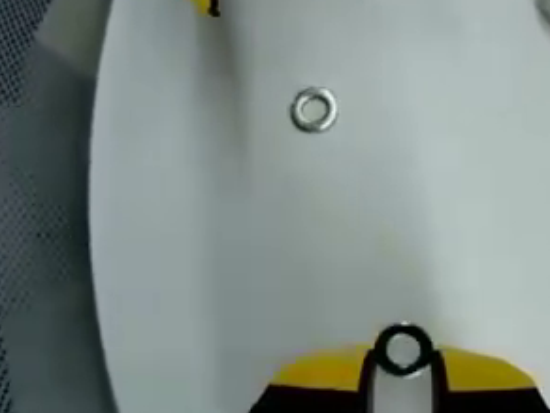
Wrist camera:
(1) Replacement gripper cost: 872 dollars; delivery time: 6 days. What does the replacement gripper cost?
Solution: 872 dollars
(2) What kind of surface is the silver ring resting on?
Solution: It is on a smooth, pale surface with a curved edge on the left.
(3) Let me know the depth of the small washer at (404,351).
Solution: 5.0 inches
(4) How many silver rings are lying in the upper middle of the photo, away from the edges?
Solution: Just one
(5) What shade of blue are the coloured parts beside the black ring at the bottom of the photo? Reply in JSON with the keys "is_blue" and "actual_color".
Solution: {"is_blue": false, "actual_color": "yellow"}
